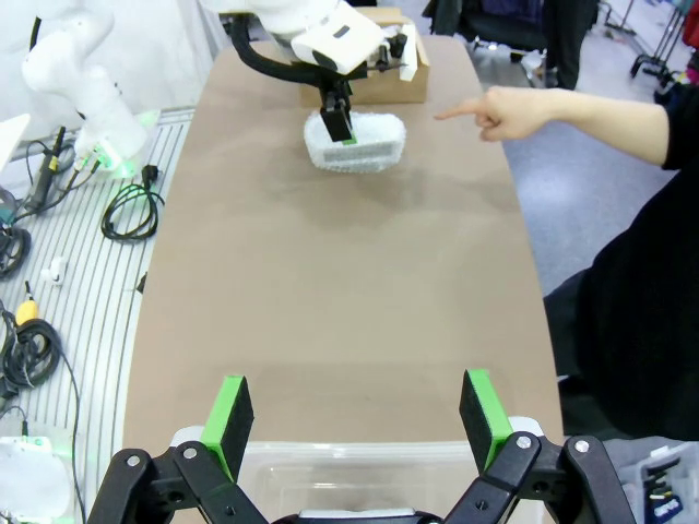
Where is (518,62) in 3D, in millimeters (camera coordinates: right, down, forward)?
(1119, -1379, 2233)

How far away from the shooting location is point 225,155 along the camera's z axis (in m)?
0.678

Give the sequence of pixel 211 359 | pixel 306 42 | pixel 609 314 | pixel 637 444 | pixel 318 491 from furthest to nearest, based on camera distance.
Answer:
pixel 637 444 > pixel 609 314 > pixel 211 359 > pixel 318 491 > pixel 306 42

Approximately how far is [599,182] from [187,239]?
2013 mm

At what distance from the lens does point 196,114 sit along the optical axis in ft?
2.426

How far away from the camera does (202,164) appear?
67.3cm

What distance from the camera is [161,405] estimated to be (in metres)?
0.487

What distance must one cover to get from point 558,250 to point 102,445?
175.4 centimetres

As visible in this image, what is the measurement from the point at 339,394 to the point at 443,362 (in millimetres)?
141

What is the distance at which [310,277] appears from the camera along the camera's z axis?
56.2cm

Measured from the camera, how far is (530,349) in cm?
50.2

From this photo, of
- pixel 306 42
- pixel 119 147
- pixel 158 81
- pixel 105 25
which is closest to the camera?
pixel 306 42

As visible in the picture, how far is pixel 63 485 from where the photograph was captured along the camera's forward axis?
50.5cm

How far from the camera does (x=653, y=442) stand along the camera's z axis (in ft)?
3.955

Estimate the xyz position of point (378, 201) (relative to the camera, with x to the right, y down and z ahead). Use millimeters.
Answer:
(45, -109, 620)

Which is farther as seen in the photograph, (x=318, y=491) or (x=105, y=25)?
(x=105, y=25)

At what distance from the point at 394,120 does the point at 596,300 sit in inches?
17.95

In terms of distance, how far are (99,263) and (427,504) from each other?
0.765 metres

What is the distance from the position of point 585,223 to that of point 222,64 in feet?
5.505

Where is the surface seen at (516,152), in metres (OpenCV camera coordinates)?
(0.847, -0.601, 1.850)

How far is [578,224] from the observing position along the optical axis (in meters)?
1.660

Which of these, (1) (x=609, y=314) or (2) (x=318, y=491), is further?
(1) (x=609, y=314)
